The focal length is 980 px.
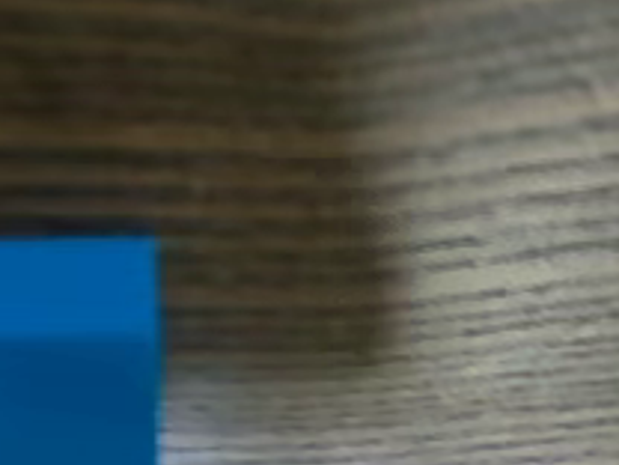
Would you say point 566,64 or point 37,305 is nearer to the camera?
point 37,305

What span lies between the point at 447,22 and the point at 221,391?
0.174 ft

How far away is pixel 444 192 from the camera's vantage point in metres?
0.12

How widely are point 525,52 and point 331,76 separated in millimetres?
22

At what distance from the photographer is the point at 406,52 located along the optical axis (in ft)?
0.39

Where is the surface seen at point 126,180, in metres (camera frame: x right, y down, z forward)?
(-0.022, -0.006, 0.116)

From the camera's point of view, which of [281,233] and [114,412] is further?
[281,233]

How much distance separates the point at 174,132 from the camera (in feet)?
0.38

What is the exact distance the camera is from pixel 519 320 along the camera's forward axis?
13.3cm

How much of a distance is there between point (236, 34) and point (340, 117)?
0.02 meters

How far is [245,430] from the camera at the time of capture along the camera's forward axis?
131mm

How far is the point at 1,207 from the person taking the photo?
115 mm

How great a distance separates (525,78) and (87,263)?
5.5cm

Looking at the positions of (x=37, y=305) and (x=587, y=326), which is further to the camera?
(x=587, y=326)

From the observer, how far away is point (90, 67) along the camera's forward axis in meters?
0.11

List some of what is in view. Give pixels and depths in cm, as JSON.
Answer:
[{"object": "blue cube", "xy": [40, 383], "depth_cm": 9.5}]

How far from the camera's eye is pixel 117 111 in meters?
0.11

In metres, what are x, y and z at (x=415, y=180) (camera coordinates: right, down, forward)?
(0.012, -0.006, 0.124)
